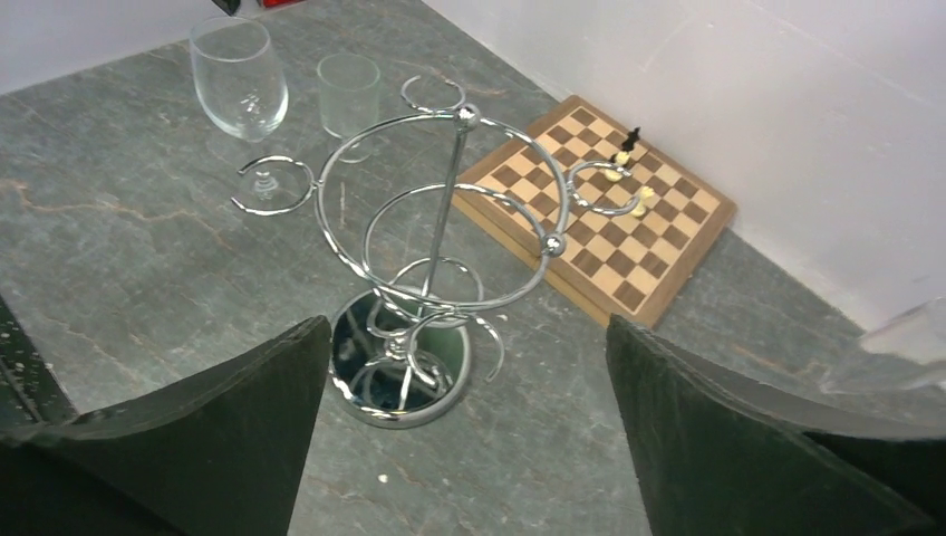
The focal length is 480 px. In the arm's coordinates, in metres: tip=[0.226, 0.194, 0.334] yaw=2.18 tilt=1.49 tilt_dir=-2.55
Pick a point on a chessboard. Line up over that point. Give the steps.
Chessboard: pixel (621, 270)
Spot straight below the gripper: (402, 501)
Offset right in the picture ~ 0.231 m
Offset up in the picture ~ 0.247 m
Picture right, in the arm's axes = (cos(yaw), sin(yaw)) = (cos(2.18), sin(2.18)) = (-0.572, 0.820)
Picture up, in the arm's axes = (-sin(yaw), cos(yaw)) = (-0.820, -0.572)
Move = offset right * picture right + offset up * picture up = 0.231 * (-0.572, 0.820) + 0.247 * (-0.820, -0.572) = (-0.335, 0.048) m
New position = tip + move = (0.226, 0.194) + (-0.335, 0.048) = (-0.109, 0.242) m
Distance to move = sqrt((-0.335)**2 + 0.048**2) = 0.338 m
Lined up already (within 0.02 m)? 0.338 >= 0.02, so no
